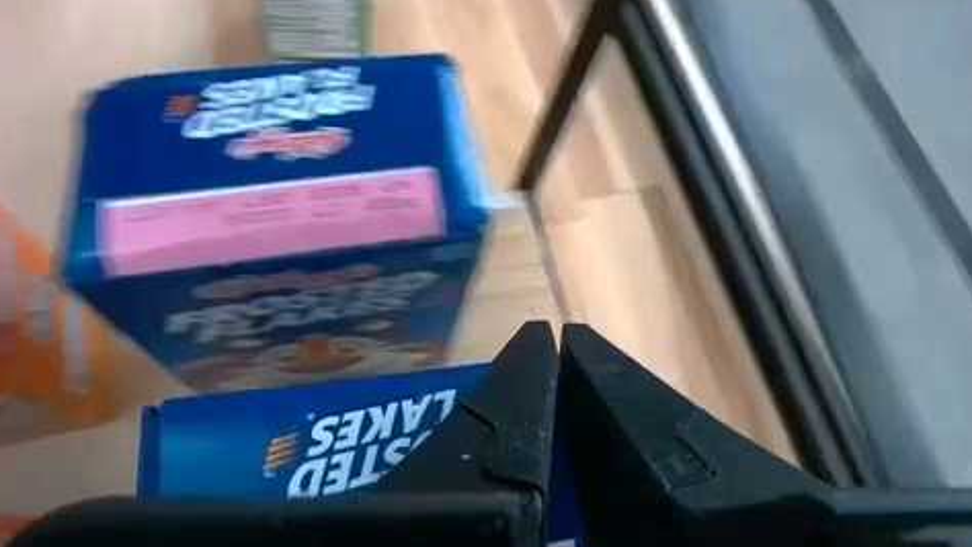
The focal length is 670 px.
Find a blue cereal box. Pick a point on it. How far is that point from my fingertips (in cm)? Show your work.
Where the fingertips would meet: pixel (569, 360), depth ~ 10.9 cm
Blue cereal box: pixel (277, 212), depth ~ 11.4 cm
Ahead = object depth - fingertip depth = 11.4 - 10.9 = 0.5 cm
Right of the fingertips ~ -4.9 cm
Down from the fingertips ~ -2.4 cm
Total distance = sqrt(ahead**2 + right**2 + down**2) = sqrt(0.5**2 + (-4.9)**2 + (-2.4)**2) = 5.5 cm
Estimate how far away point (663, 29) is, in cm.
35.8
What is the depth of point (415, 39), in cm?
34.6
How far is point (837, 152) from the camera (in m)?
1.51
